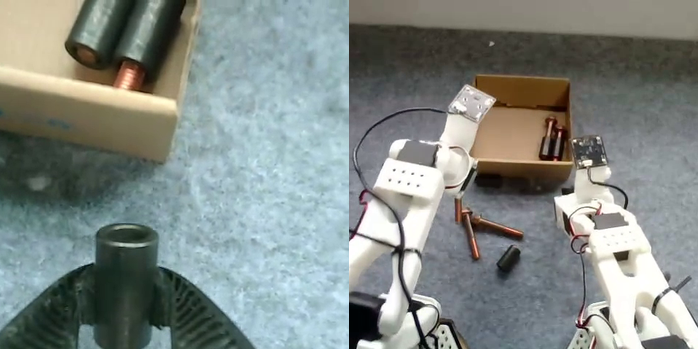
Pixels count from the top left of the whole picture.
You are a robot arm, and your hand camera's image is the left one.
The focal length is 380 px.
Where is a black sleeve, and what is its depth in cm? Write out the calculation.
Position in the image: (124, 291)
Edges: (92, 286), (154, 289)
Span in pixels = √((154 − 92)² + (289 − 286)²) = 62 px
True span ≈ 1.8 cm
Depth = focal length × true span / span in pixels = 380 × 1.8 / 62 = 11.0 cm
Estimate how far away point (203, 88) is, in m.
0.15
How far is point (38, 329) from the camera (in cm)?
9.2
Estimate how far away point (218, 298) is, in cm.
14.4
